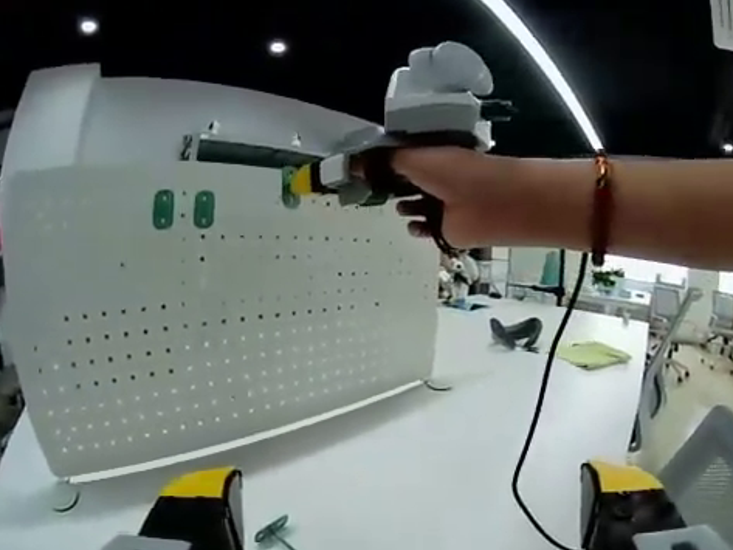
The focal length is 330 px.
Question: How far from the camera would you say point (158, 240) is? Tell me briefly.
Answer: The distance between the lens and point (158, 240) is 12.6 inches.

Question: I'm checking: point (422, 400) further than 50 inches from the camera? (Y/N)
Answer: N

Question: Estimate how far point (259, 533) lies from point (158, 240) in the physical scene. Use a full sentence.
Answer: The segment joining point (158, 240) and point (259, 533) has a length of 12.6 inches.

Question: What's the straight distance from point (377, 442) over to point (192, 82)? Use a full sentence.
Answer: Measured point to point, point (377, 442) and point (192, 82) are 123.5 inches apart.

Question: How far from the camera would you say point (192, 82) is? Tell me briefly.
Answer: The picture puts point (192, 82) at a depth of 88.9 inches.

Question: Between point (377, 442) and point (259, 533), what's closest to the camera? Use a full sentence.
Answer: In the comparison between point (377, 442) and point (259, 533), the closer to the camera is point (259, 533).

